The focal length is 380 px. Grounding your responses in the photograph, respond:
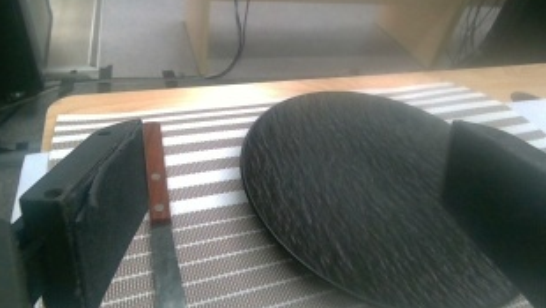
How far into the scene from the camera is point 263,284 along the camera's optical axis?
9.04 inches

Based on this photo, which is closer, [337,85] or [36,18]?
[337,85]

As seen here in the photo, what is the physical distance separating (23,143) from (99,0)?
3.392 feet

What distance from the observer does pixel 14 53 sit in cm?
110.9

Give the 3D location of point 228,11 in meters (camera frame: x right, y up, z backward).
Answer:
(-0.187, 0.594, -1.556)

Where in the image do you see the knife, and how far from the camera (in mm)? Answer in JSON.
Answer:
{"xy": [161, 229], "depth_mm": 243}

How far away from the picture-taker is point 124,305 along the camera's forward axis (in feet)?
0.678

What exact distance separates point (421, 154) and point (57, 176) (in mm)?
301

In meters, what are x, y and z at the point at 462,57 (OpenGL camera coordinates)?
(0.860, 0.442, -1.754)

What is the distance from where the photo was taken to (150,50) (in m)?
1.565

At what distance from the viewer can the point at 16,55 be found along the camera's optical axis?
3.657ft

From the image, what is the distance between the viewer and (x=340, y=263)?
230 millimetres

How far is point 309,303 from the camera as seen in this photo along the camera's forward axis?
0.225 m

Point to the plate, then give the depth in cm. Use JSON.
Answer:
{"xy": [361, 189], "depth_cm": 29.1}

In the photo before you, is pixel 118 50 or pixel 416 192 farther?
pixel 118 50

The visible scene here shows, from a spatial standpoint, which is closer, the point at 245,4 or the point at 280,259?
the point at 280,259

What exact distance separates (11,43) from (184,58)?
2.051 feet

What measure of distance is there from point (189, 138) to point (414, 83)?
0.991 feet

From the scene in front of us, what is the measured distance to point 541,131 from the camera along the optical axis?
0.402m
